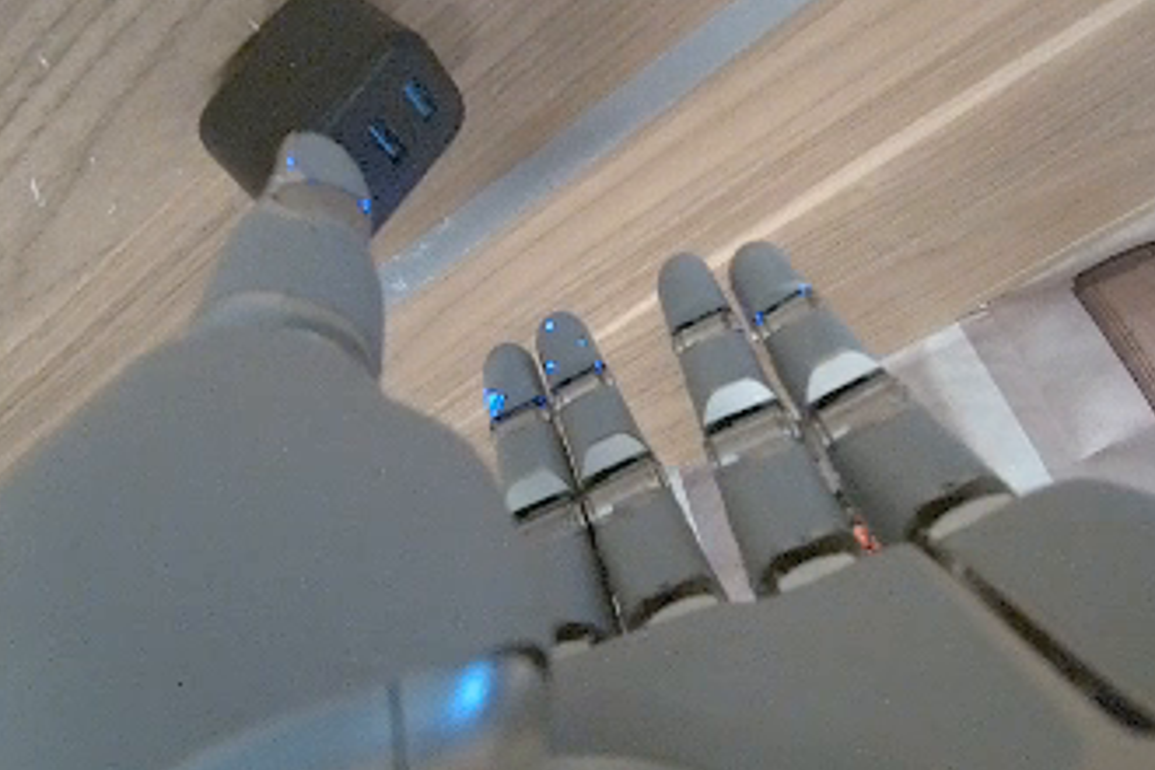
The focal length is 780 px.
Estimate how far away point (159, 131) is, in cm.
22.2
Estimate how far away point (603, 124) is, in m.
0.268
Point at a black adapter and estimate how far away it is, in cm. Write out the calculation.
Pixel: (334, 75)
Edge pixels: (250, 41), (415, 182)
Apparent size = √((415 − 250)² + (182 − 41)²) = 217 px
Real size ≈ 5.3 cm
Depth = focal length × real size ÷ apparent size = 780 × 5.3 ÷ 217 = 19.1 cm
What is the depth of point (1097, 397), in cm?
41.0
